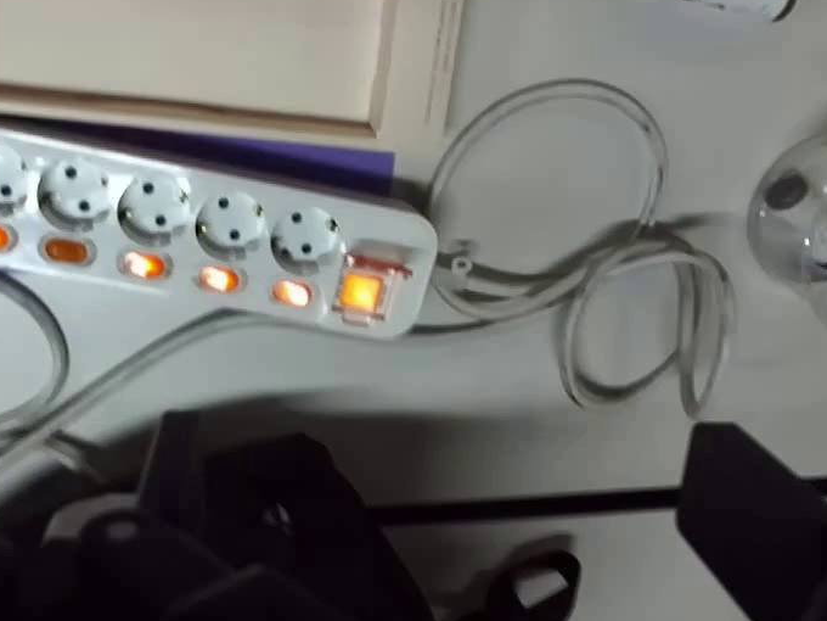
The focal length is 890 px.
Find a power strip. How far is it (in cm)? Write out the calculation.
Pixel: (18, 201)
Opposite edges: (123, 288), (149, 157)
Size in the image = √((149 - 123)² + (288 - 157)²) = 134 px
Physical size ≈ 7.5 cm
Distance = focal length · physical size / size in the image = 890 · 7.5 / 134 = 49.8 cm
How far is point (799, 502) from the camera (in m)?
0.13
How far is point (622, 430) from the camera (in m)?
0.61
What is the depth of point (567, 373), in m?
0.57
